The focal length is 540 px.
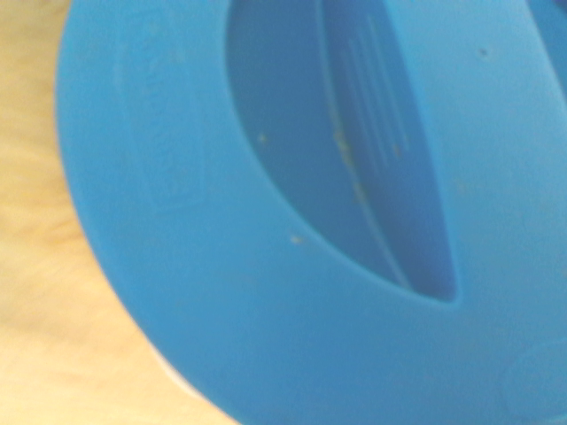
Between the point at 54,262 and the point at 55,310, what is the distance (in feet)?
0.101

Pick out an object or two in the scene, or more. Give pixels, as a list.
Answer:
- blue lid [292, 204]

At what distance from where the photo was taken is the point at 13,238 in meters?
0.349

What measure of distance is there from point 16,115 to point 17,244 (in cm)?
8.6

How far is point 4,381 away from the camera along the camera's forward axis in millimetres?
336

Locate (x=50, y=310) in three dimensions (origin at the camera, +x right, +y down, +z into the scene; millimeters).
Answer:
(-150, 66, 347)

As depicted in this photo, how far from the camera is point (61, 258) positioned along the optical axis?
353mm

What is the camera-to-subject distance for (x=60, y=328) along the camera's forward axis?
1.141 feet

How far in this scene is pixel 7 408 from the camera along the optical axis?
33.5 centimetres

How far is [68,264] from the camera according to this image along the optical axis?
1.160 feet

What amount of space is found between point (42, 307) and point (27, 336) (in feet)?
0.065

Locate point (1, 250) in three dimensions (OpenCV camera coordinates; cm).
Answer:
(-18.1, 2.7, 34.6)

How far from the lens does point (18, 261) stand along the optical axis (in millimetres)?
347

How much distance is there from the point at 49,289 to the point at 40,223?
4.3 cm

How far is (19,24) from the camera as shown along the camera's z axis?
36.7 centimetres
